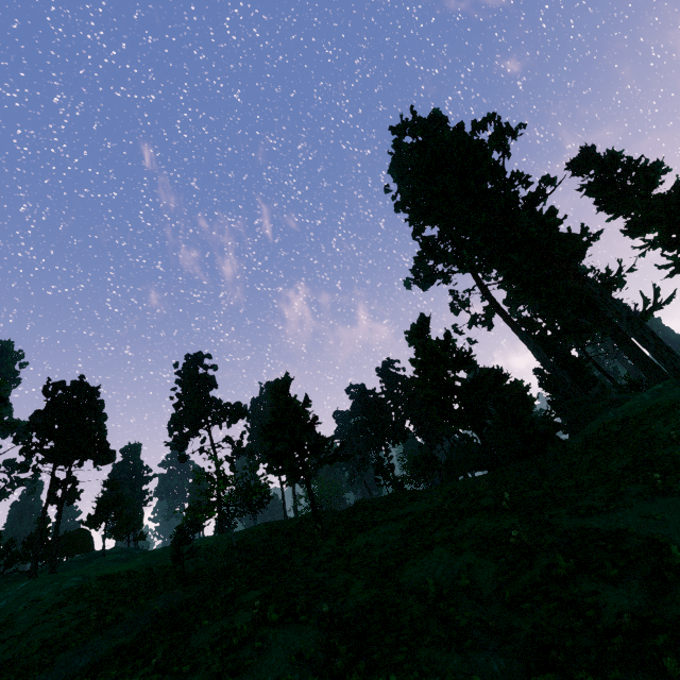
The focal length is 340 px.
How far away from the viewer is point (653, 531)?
11.2 metres

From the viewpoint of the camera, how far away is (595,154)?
56.8m

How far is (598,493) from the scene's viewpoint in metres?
15.1

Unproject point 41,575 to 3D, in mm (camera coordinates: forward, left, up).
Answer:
(39844, 34926, -27579)

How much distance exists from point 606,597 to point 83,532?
64816 mm

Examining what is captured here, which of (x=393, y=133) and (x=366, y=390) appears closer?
(x=393, y=133)

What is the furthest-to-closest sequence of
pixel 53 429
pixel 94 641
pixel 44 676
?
pixel 53 429
pixel 94 641
pixel 44 676

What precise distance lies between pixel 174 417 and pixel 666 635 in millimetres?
61086

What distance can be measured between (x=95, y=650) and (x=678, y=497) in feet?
84.1

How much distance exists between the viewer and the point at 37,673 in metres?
14.0

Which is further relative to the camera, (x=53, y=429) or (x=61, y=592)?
(x=53, y=429)

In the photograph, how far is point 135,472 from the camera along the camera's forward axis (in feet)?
255

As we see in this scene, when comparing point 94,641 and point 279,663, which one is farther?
point 94,641

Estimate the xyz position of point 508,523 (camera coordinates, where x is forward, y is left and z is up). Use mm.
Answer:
(13969, -6919, -7530)

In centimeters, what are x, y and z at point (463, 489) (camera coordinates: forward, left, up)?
(2514, -915, -1104)

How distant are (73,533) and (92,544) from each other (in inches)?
125

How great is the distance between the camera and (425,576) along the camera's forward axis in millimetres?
11867

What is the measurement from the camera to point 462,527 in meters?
15.0

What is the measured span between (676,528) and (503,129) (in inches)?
1612

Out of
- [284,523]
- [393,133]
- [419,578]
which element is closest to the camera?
[419,578]

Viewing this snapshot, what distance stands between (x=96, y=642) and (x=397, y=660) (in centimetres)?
1555

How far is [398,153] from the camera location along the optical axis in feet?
219

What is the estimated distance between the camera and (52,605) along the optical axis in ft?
80.0
